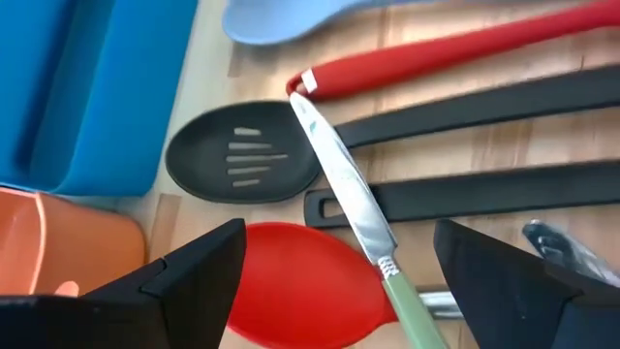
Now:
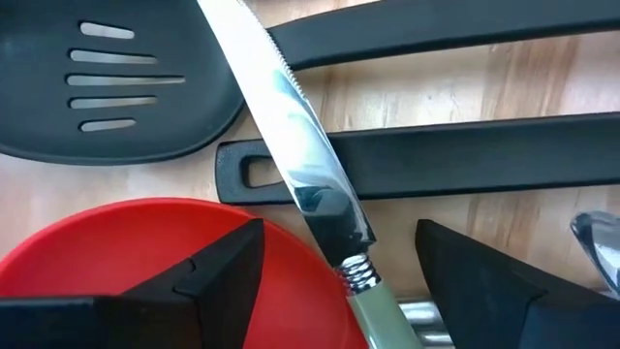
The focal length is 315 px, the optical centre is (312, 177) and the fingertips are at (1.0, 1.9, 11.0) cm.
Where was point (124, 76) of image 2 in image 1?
[255, 155]
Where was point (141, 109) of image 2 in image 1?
[264, 173]
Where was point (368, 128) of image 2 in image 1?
[396, 179]
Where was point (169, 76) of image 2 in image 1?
[279, 153]
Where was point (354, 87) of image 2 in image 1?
[387, 156]
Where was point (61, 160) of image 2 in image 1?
[220, 200]
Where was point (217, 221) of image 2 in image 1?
[304, 237]
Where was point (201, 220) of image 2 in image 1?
[294, 236]
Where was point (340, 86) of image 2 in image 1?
[379, 156]
